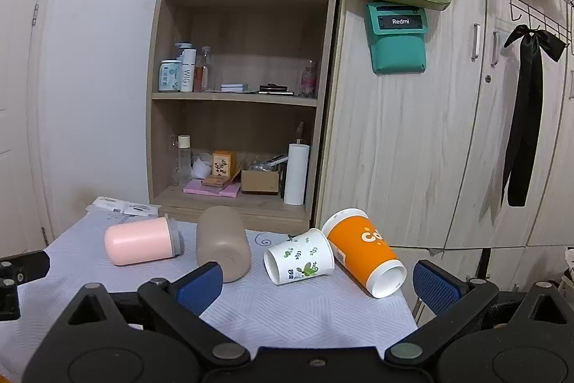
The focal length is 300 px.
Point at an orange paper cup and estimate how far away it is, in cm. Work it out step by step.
Pixel: (359, 248)
Endpoints: (345, 267), (382, 239)
Apparent span = sqrt((382 - 345)^2 + (267 - 239)^2) = 46 px
Real span ≈ 6.9 cm
Depth = focal length * real span / apparent span = 300 * 6.9 / 46 = 45.0 cm
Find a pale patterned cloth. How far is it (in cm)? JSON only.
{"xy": [321, 312], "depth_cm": 37.3}
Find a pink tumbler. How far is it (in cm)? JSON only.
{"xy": [153, 239], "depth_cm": 39.4}
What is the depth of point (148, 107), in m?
0.737
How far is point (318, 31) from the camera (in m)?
0.928
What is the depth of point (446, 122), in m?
0.724
